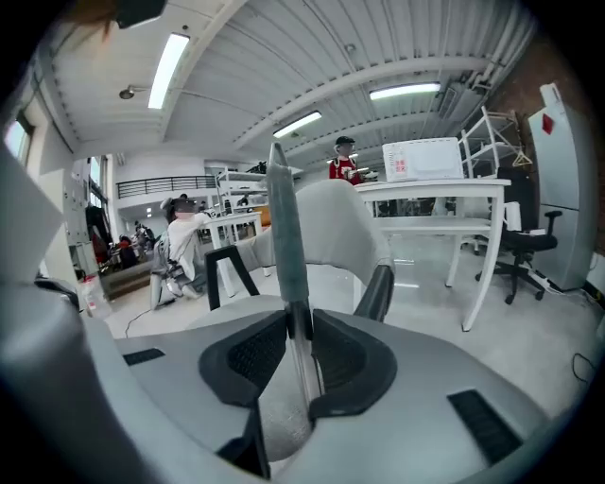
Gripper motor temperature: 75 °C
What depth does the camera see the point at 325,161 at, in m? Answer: 5.24 m
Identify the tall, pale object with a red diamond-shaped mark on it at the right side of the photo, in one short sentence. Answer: It looks like a refrigerator or a tall cabinet.
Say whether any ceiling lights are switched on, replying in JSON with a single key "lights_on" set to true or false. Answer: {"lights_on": true}
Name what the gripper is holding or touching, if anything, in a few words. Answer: A slim, pointed grey-green object
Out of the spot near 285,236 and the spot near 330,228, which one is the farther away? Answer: The spot near 330,228
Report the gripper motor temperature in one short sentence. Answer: The gripper motor temperature is 75 °C.
